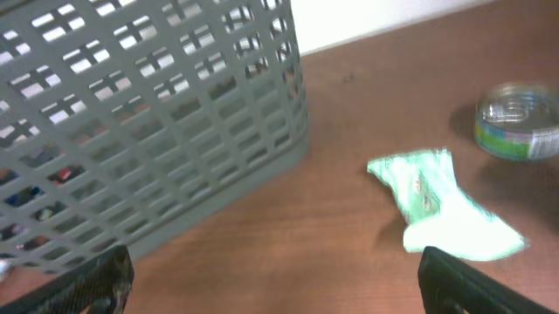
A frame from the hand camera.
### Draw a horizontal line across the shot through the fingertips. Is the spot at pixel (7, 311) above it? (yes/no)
No.

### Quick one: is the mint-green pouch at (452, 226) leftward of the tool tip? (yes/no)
No.

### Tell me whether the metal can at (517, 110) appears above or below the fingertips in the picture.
Above.

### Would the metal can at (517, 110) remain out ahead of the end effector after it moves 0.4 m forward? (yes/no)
No.

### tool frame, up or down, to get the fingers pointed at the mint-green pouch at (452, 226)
Down.

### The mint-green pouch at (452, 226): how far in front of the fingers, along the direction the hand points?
Around 93 mm.

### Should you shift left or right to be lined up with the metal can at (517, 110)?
Right.

